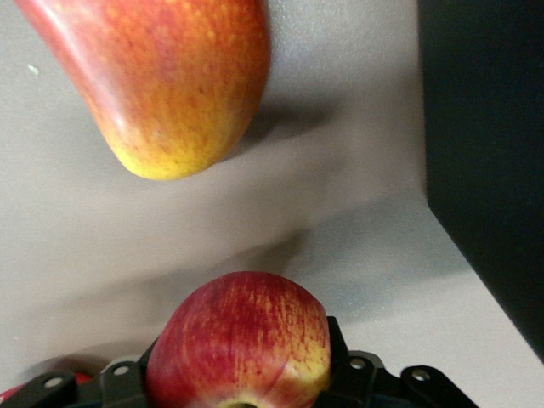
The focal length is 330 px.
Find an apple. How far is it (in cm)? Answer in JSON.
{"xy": [246, 342], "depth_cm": 10.2}
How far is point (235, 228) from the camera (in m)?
0.159
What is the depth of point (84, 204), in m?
0.150
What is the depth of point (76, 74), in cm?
8.2
